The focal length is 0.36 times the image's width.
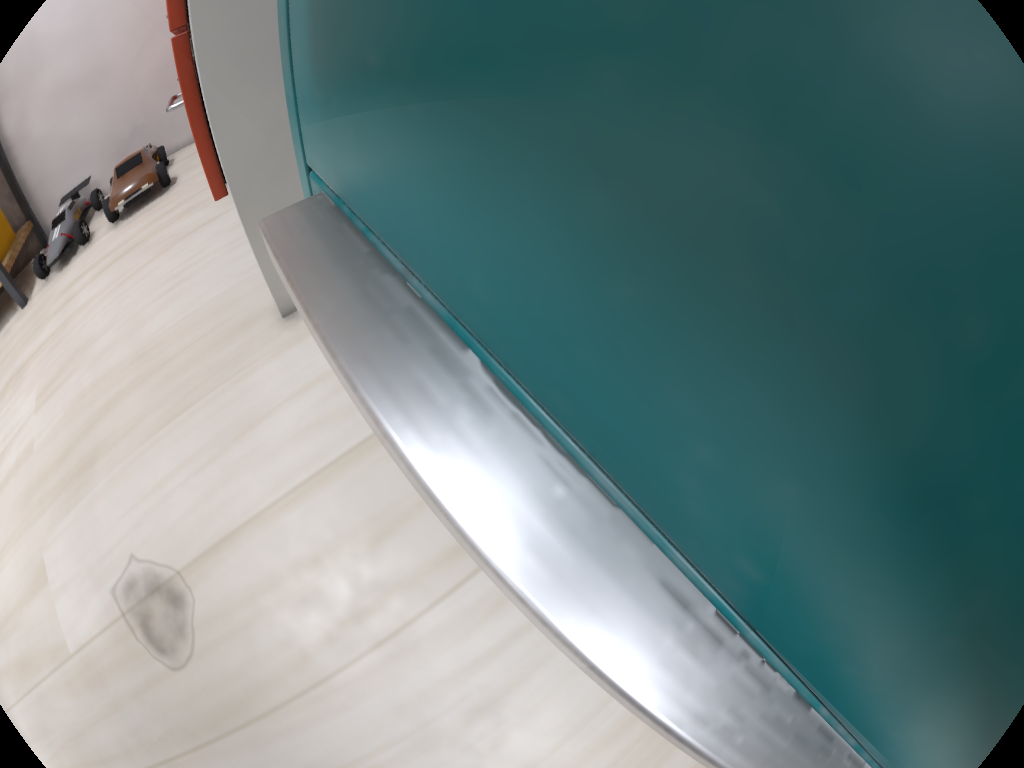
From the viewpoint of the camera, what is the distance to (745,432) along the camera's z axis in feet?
0.150

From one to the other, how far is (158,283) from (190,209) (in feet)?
0.908

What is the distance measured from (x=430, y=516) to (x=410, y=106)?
0.365m

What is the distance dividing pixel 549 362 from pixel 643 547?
0.052 meters

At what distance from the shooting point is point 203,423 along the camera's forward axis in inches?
13.93

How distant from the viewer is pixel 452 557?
1.119ft

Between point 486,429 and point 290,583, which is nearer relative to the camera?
point 486,429

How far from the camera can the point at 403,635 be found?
0.290m

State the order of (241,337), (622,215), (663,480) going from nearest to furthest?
(622,215) < (663,480) < (241,337)

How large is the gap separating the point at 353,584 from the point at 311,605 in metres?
0.055

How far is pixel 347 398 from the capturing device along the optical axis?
41.1 centimetres

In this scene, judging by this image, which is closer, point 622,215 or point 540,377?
point 622,215

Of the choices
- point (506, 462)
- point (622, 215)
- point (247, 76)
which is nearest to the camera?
point (622, 215)

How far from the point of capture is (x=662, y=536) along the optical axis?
0.267 ft

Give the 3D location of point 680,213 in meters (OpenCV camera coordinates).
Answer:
(0.020, -0.020, 0.037)

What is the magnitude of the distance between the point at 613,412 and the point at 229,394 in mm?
503

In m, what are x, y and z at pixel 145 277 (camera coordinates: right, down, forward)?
(-0.750, -0.218, 0.450)

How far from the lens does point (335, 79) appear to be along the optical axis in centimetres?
7.6

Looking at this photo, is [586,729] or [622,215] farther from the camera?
[586,729]

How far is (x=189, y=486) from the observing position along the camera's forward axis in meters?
0.311

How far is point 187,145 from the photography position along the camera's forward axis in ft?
2.510

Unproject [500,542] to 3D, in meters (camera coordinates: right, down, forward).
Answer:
(-0.003, 0.036, 0.078)

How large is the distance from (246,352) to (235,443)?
0.137 m
